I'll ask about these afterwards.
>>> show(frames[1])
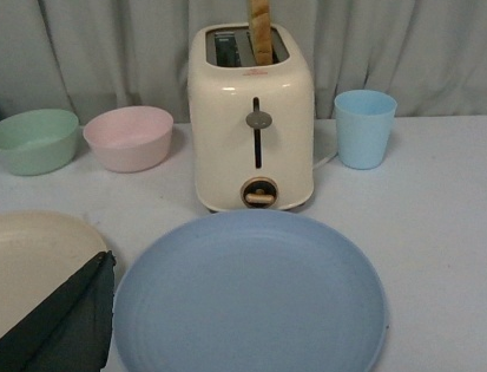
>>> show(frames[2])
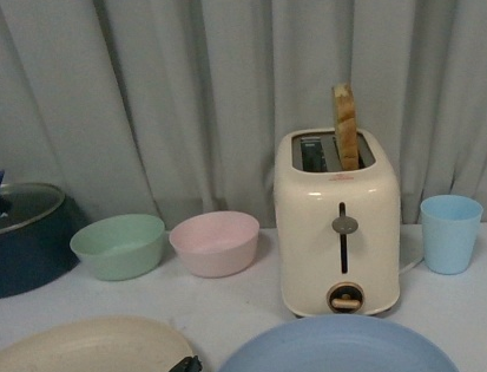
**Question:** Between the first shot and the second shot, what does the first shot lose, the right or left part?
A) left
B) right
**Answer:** A) left

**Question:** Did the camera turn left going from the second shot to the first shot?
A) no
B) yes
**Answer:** A) no

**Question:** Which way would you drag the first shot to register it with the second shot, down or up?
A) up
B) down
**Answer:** B) down

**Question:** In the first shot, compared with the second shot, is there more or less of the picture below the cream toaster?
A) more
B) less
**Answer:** A) more

